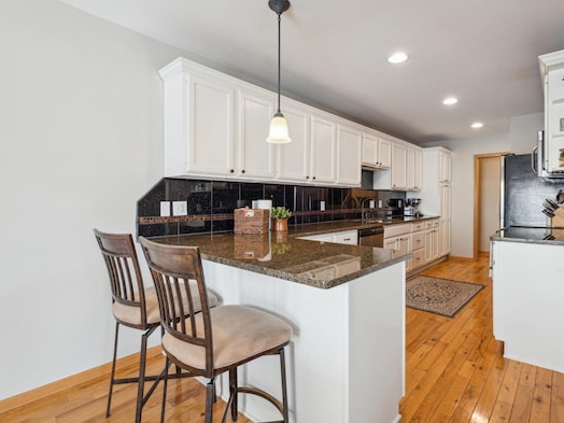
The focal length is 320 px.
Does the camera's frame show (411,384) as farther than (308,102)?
No

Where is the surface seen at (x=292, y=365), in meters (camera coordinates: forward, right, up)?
(1.49, 0.05, -0.71)

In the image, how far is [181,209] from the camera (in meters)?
2.62

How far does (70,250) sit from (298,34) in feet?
6.96

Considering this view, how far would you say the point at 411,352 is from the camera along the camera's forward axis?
2391 millimetres

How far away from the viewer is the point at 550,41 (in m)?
2.23

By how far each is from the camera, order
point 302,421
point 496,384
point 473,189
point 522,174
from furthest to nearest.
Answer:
1. point 473,189
2. point 522,174
3. point 496,384
4. point 302,421

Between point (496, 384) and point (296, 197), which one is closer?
point (496, 384)

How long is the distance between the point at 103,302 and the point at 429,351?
2.40 meters

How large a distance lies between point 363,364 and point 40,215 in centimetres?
200

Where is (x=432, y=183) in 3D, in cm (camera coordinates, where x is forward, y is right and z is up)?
(550, 270, 50)

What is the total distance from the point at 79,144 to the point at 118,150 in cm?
23

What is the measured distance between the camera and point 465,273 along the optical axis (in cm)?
475

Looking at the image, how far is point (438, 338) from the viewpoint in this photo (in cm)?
261

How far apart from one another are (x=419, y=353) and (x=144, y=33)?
123 inches

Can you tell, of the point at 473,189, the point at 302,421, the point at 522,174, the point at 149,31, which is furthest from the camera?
the point at 473,189

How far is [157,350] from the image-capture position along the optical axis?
2532 millimetres

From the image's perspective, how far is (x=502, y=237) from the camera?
231 cm

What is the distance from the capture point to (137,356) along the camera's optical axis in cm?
242

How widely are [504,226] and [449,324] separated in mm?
1309

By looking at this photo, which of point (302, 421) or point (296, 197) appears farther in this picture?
point (296, 197)

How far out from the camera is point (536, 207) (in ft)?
10.3

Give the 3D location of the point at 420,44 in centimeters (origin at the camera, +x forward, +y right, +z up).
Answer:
(237, 107, 129)
